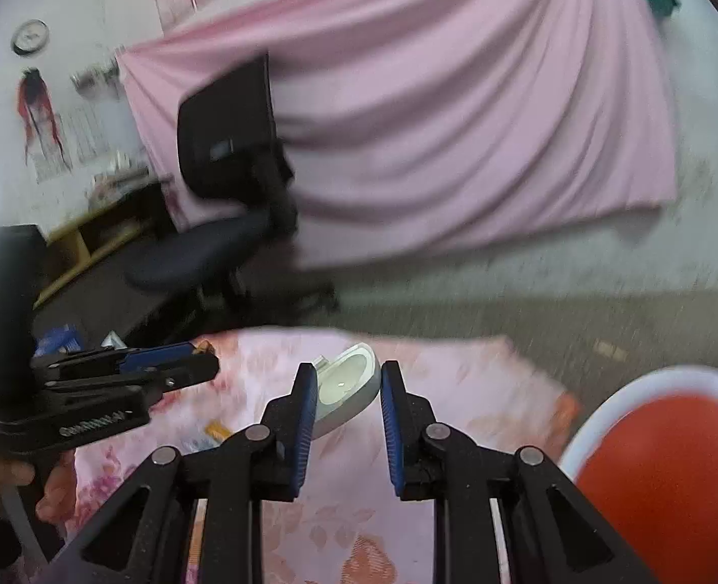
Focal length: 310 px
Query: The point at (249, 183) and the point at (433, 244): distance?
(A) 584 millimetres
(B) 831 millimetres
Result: A
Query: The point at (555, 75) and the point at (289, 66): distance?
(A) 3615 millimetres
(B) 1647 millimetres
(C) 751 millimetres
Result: C
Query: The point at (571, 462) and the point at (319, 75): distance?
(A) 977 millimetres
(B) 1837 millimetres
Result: A
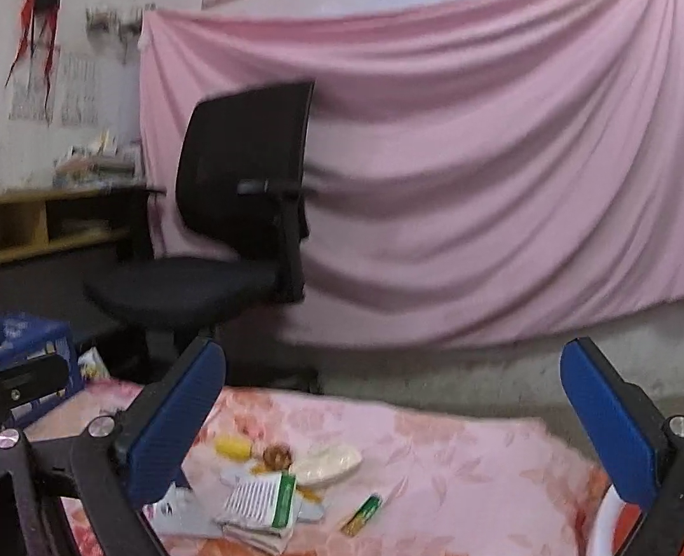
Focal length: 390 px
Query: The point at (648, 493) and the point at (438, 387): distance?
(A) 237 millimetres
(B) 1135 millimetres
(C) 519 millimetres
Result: B
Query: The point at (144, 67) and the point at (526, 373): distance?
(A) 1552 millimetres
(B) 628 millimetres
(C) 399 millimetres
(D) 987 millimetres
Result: A
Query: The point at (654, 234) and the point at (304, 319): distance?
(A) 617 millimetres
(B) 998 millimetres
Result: B
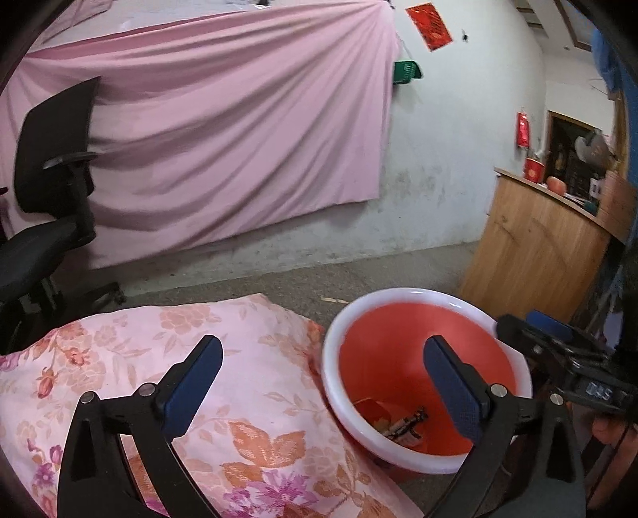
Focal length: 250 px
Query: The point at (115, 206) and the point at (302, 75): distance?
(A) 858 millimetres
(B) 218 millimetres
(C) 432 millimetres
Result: A
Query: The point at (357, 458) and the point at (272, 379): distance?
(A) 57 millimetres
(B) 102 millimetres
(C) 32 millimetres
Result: B
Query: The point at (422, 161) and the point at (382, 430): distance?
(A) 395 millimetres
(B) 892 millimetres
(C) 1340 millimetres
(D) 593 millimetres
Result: C
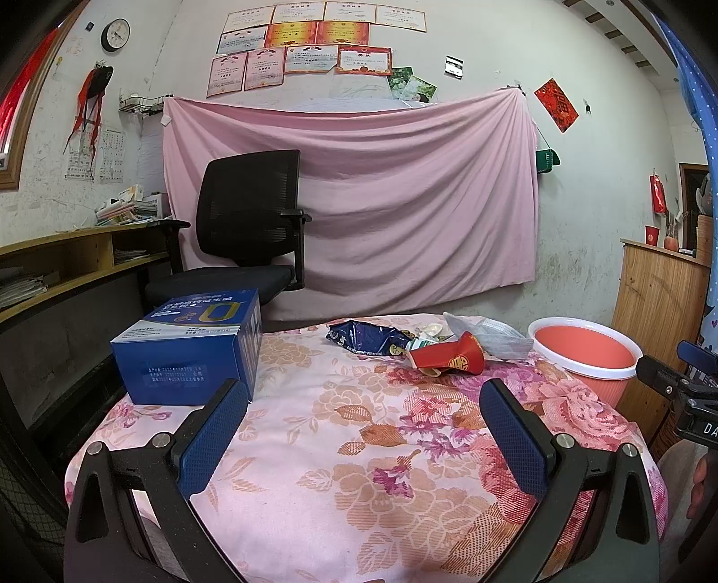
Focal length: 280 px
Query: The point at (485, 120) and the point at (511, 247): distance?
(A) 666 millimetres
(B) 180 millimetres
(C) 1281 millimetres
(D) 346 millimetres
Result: A
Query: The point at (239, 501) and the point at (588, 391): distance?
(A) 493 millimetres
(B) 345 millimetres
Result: B
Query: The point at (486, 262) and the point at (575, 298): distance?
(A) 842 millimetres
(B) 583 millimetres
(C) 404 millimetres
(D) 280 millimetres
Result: A
